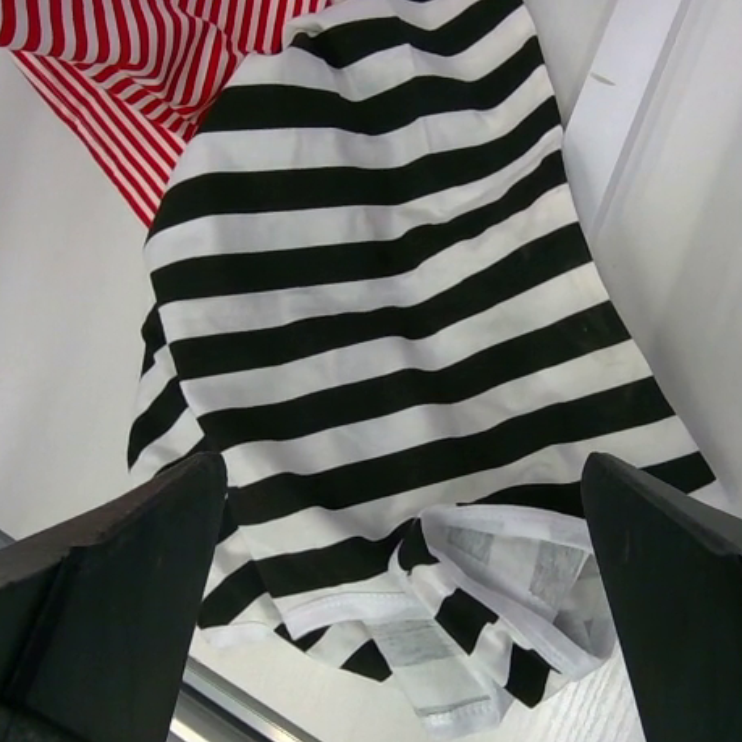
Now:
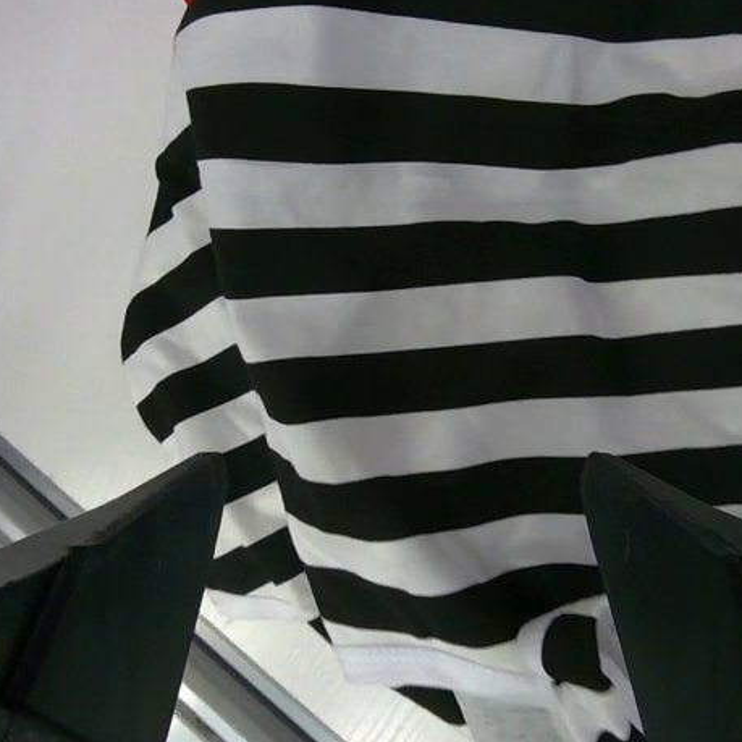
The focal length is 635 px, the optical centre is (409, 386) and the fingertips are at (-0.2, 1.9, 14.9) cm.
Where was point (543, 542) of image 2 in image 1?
[410, 510]
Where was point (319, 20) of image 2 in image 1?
[216, 221]
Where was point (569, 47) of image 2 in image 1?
[363, 211]
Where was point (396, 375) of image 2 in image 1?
[292, 413]
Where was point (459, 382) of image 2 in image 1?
[333, 411]
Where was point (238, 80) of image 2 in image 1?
[176, 259]
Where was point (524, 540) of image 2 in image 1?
[397, 511]
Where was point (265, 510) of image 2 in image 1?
[234, 550]
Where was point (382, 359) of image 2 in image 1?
[283, 405]
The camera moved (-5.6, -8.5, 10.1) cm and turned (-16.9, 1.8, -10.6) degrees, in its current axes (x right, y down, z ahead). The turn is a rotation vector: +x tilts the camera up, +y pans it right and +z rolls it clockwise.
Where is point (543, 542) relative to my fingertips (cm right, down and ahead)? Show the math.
Match in image 1: (410, 510)
Lens distortion: small
With the camera's turn undone = (410, 510) rotated by (16.9, -1.8, 10.6) degrees = (385, 318)
Disparity in y = 318 - 542 = -224 px
Pixels from centre = 318 - 386 = -68 px
Depth = (focal length * move down - pixels from centre * move ahead) / disparity = (635 * (-8.5) - (-68) * 10.1) / (-224) = (-5397.5 - (-686.8)) / (-224) = -4710.7 / (-224) = 21.0 cm
Right of the camera = (x - centre x) * depth / focal length = (543 - 409) * 21.0 / 635 = 4.4 cm
Down from the camera = (y - centre y) * depth / focal length = (542 - 386) * 21.0 / 635 = 5.2 cm
From the fingertips = (right, down, depth) - fingertips = (4.4, 5.2, 21.0) - (-0.2, 1.9, 14.9) = (4.6, 3.3, 6.1) cm
If I closed now, would that point be between the fingertips? no
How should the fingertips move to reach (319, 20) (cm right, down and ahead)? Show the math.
Match in image 1: (216, 221)
Lens distortion: small
With the camera's turn undone = (216, 221) rotated by (16.9, -1.8, 10.6) degrees = (222, -47)
Disparity in x = 222 - 319 = -97 px
Pixels from centre = 222 - 409 = -187 px
Depth = (focal length * move right - pixels from centre * move ahead) / disparity = (635 * (-5.6) - (-187) * 10.1) / (-97) = (-3556 - (-1888.7)) / (-97) = -1667.3 / (-97) = 17.2 cm
Right of the camera = (x - centre x) * depth / focal length = (319 - 409) * 17.2 / 635 = -2.4 cm
Down from the camera = (y - centre y) * depth / focal length = (20 - 386) * 17.2 / 635 = -9.9 cm
From the fingertips = (right, down, depth) - fingertips = (-2.4, -9.9, 17.2) - (-0.2, 1.9, 14.9) = (-2.2, -11.8, 2.3) cm
If I closed now, would that point be between the fingertips? no
